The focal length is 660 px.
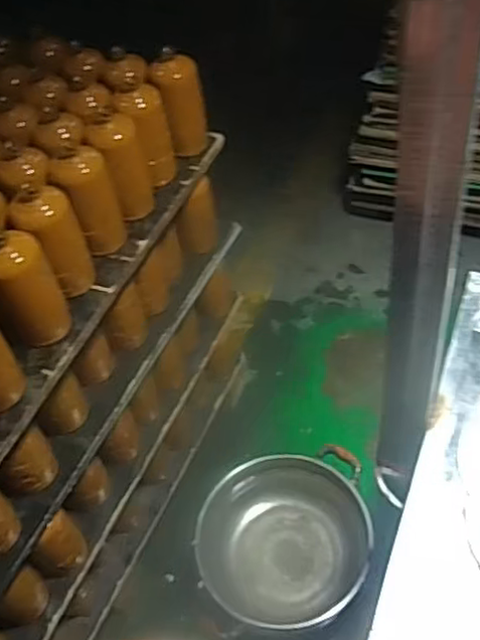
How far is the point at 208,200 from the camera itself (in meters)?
1.24

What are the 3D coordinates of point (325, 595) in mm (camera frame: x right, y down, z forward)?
(163, 524, 1275)

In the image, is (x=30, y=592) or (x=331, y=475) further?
(x=331, y=475)

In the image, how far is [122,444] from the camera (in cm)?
123.1

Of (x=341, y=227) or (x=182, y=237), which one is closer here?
(x=182, y=237)

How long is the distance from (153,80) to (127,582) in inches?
37.80

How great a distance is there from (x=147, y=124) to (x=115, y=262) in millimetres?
223

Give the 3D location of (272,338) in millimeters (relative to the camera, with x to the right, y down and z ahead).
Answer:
(85, 49, 1752)

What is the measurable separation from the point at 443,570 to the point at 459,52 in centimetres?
53.4

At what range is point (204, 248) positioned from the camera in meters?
1.29

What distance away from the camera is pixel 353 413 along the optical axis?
5.295ft

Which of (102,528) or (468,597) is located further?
(102,528)

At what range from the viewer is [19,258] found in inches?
33.35

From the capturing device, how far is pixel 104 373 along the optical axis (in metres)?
1.14

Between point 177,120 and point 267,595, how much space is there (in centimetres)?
89.6

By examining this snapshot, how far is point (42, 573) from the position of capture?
110.5 centimetres

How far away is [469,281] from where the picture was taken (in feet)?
3.12

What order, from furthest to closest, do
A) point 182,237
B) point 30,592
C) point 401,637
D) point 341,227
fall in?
point 341,227
point 182,237
point 30,592
point 401,637

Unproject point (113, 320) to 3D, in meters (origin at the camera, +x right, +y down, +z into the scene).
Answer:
(-0.216, 0.001, 1.133)

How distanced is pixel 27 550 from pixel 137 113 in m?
0.67

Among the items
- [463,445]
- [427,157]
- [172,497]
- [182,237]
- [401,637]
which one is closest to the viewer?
[427,157]

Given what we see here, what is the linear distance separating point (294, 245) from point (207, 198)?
0.81 m

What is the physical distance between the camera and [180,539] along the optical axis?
151.5 centimetres
